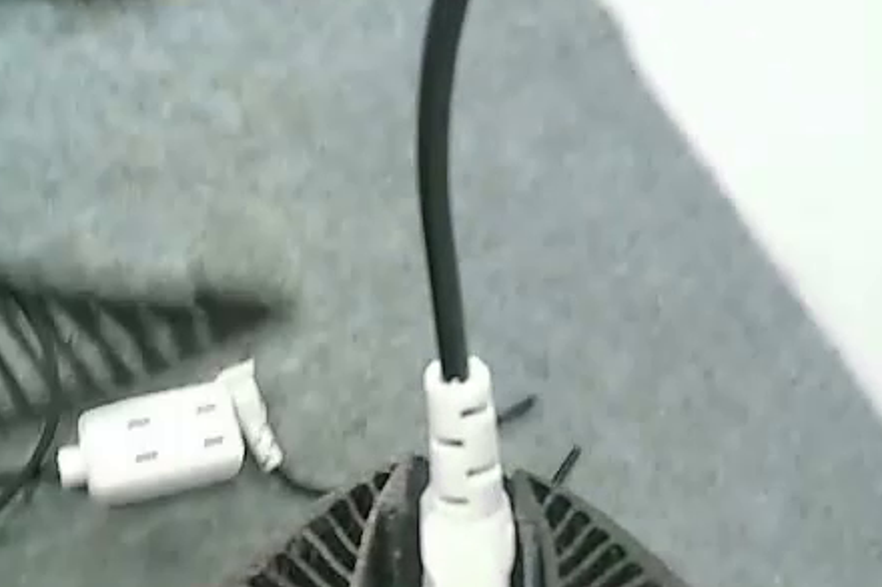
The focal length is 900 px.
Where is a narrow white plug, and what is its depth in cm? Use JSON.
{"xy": [241, 377], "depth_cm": 32.7}
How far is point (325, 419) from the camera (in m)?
0.356
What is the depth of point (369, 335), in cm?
38.1
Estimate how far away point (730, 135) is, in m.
0.511
